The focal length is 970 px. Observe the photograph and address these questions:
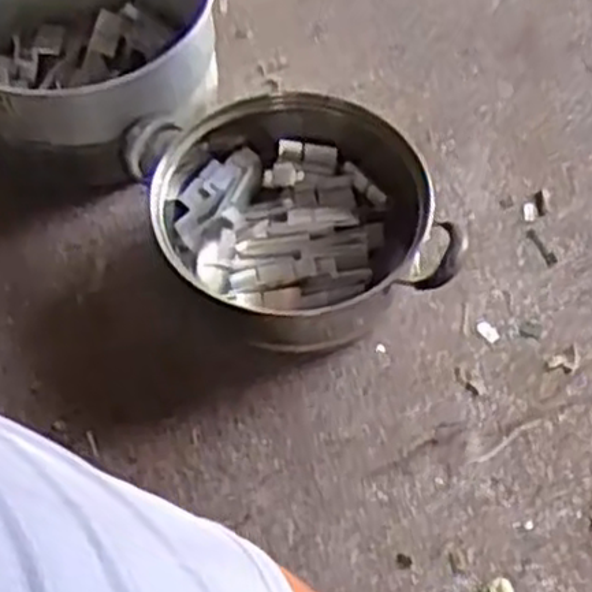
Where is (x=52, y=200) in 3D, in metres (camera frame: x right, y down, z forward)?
(-0.277, -0.108, 1.146)

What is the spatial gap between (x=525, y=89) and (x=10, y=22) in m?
0.646

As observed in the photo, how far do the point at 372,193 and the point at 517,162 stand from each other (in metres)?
0.200

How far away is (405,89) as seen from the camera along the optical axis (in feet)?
3.772

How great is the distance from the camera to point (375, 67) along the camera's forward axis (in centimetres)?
115.7

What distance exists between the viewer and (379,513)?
88.2 centimetres

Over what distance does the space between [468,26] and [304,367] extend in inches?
20.78

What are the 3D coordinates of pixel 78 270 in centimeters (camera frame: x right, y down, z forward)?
(-22.7, -2.6, 104.4)

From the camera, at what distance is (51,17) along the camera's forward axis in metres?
1.265

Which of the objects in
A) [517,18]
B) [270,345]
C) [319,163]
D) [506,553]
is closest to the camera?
[506,553]

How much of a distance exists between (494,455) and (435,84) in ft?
1.566

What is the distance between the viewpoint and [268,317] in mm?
924

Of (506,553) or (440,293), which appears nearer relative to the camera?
(506,553)

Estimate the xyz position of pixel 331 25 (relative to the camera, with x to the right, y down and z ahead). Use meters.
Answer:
(0.047, -0.349, 1.294)

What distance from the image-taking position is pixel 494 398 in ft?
3.081

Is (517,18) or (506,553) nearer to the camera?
(506,553)

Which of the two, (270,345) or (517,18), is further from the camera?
(517,18)

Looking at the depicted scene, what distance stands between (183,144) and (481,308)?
0.352 metres

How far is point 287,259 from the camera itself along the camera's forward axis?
1.006 meters

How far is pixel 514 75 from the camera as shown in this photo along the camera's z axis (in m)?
1.190

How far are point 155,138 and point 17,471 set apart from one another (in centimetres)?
84.7

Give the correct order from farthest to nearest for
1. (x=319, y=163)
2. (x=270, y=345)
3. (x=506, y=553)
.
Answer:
1. (x=319, y=163)
2. (x=270, y=345)
3. (x=506, y=553)

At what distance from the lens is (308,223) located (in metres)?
1.022
